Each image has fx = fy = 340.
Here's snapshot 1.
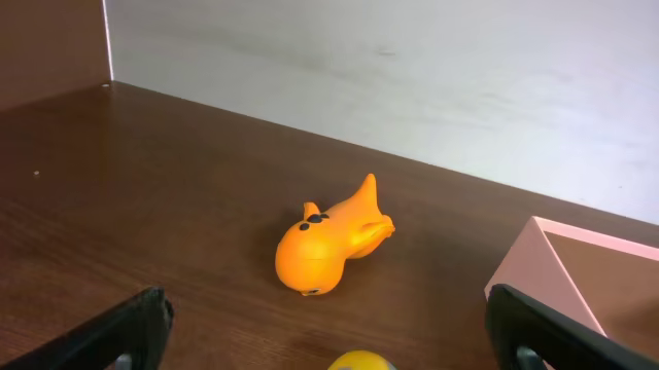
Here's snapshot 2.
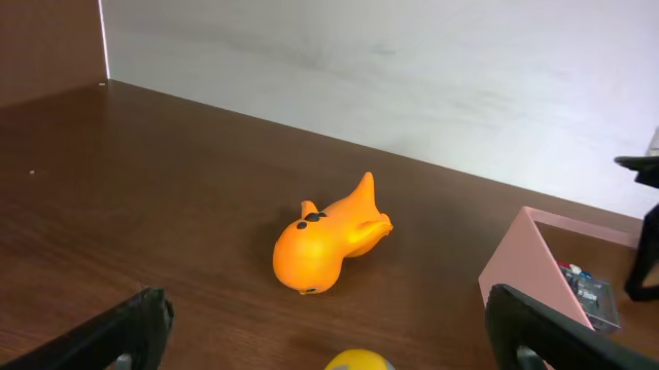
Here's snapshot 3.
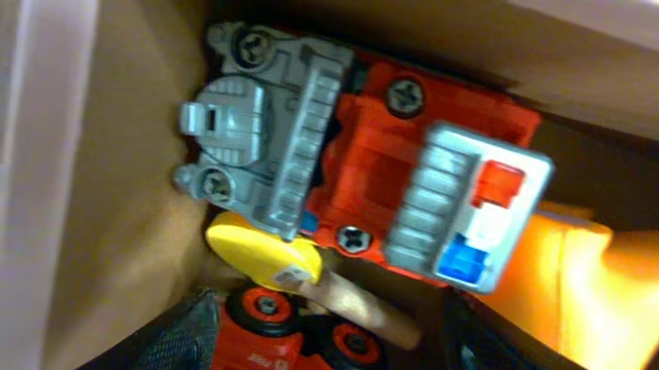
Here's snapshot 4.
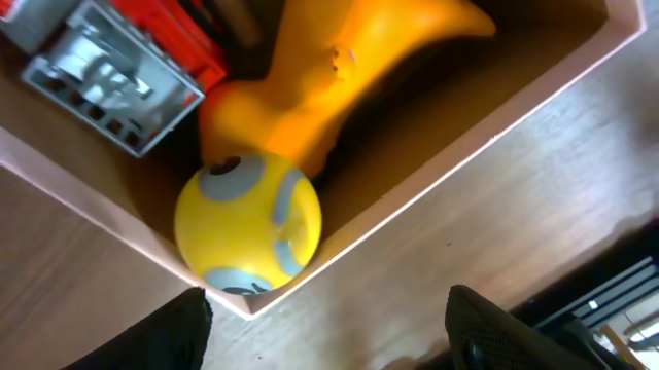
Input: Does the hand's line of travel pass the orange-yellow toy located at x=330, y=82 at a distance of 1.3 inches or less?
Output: nope
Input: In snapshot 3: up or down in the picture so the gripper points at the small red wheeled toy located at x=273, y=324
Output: down
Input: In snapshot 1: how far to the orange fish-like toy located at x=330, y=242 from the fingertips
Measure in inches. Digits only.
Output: 7.6
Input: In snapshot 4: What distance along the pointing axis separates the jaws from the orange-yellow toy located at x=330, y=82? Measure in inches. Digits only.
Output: 2.7
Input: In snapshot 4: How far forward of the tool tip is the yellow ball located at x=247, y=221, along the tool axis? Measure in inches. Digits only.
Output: 1.2
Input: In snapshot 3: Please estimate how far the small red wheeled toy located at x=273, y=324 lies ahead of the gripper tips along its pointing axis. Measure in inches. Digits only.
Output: 1.1
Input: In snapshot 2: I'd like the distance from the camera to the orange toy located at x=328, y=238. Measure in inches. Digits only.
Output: 11.4
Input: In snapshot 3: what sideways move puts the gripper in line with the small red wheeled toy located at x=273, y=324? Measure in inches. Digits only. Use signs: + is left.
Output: +0.9
